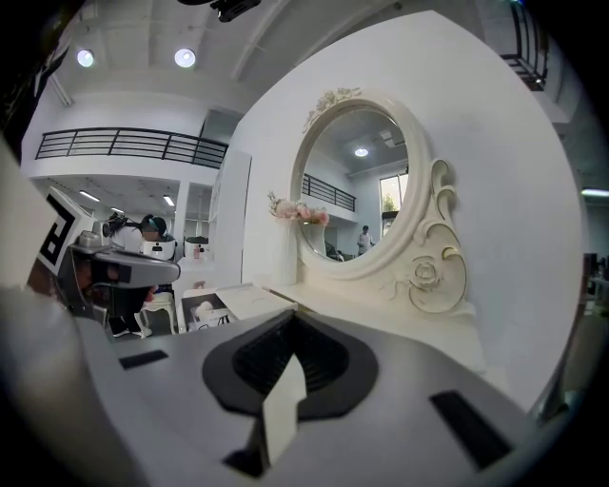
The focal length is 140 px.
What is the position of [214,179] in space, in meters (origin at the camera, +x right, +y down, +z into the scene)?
(-2.000, -1.512, 2.964)

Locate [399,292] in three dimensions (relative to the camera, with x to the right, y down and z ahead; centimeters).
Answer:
(21.9, 10.9, 26.7)

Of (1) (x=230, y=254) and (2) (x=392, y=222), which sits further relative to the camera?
(1) (x=230, y=254)

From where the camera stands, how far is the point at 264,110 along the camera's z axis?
116.8 cm

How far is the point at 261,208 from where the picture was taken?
0.96 metres

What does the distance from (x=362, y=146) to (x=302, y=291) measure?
513mm

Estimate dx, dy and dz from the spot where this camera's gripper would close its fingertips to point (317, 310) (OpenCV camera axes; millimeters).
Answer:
(48, 99, 196)

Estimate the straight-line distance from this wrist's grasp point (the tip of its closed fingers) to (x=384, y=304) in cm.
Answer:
29.0

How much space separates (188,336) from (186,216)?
3916 mm

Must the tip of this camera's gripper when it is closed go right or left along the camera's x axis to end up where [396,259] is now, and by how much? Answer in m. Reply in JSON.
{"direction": "right", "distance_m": 0.220}

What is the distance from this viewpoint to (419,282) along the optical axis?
0.23 meters

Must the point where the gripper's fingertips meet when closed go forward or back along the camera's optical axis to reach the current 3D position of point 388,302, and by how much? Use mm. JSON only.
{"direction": "forward", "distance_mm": 176}

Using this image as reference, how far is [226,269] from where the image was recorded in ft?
3.87

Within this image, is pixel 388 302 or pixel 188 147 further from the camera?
pixel 188 147

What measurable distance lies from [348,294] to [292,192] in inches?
18.27

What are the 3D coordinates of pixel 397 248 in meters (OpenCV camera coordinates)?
(0.211, 0.013, 0.272)

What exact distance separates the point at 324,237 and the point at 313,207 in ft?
0.44

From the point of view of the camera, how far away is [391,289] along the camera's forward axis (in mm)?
282

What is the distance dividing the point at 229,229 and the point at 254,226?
0.31 m

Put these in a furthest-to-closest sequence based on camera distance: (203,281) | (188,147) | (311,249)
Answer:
(188,147) → (203,281) → (311,249)

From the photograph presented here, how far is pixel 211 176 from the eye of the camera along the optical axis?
9.584 feet

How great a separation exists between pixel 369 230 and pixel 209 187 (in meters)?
3.77

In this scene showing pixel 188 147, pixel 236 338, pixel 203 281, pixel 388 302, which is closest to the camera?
pixel 236 338

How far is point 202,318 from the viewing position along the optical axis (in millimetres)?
298

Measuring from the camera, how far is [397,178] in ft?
1.02

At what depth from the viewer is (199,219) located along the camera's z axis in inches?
124.20

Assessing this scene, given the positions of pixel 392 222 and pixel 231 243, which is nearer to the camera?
pixel 392 222
